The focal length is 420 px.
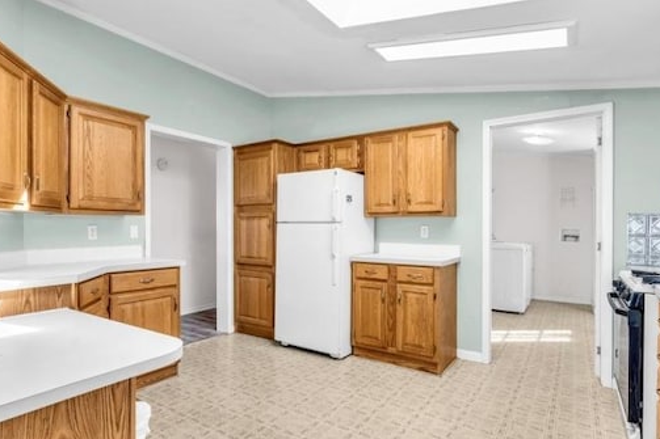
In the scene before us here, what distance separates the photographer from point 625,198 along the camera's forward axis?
3.39 m

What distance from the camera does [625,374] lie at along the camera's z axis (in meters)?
2.51

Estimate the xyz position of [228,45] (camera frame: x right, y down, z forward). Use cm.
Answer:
(-86, -147, 348)

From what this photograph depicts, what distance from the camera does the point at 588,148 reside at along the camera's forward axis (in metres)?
6.42

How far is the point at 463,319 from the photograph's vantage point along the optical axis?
393 centimetres

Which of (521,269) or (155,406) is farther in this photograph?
(521,269)

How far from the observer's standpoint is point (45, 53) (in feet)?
9.36

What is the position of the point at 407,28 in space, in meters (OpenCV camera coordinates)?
(0.50, -1.27, 2.84)

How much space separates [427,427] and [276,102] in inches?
152

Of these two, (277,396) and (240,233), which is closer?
(277,396)

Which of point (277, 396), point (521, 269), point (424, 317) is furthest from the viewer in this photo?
point (521, 269)

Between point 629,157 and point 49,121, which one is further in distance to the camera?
point 629,157

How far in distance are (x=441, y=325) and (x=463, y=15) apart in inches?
90.9

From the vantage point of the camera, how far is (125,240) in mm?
3400

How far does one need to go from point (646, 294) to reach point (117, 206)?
132 inches

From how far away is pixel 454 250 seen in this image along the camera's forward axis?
3.97 m

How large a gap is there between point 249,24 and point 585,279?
6.24 m

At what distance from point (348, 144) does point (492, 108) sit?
4.41 ft

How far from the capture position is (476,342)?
387 cm

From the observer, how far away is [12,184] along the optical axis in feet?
6.68

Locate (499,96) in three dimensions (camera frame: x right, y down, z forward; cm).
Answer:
(148, -109, 384)

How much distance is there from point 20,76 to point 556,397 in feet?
13.0

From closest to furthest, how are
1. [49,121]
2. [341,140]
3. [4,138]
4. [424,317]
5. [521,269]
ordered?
[4,138]
[49,121]
[424,317]
[341,140]
[521,269]
